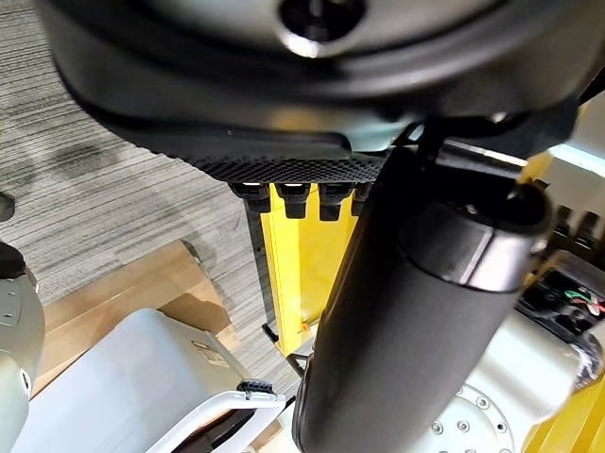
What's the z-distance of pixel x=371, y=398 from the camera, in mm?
68 mm
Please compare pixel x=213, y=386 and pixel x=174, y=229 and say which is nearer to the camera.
pixel x=213, y=386
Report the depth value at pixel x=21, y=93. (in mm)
466 mm
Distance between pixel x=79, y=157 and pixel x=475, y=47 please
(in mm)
743 mm
